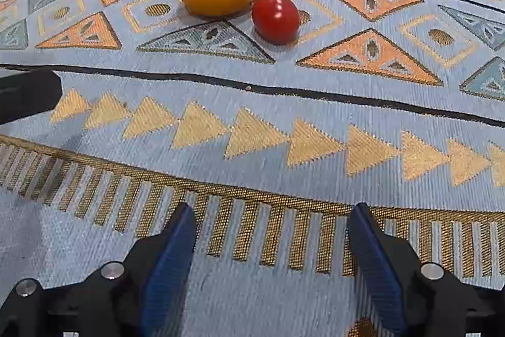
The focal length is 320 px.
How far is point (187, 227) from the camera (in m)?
0.106
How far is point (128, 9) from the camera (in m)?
0.206
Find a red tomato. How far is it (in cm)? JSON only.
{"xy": [276, 19], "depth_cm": 17.2}
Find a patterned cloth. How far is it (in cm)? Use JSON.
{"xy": [418, 97], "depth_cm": 15.9}
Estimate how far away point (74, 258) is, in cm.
10.7
